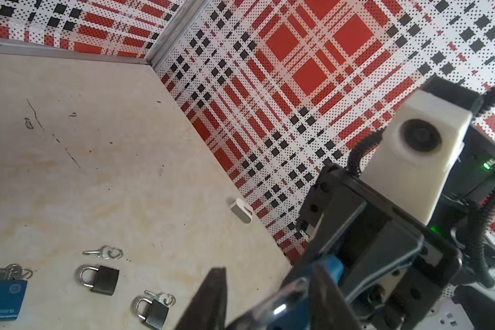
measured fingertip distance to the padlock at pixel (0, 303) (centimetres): 37.0
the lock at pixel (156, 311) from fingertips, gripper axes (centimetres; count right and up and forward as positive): [-16.3, -32.1, 18.6]
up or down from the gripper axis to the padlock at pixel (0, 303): down
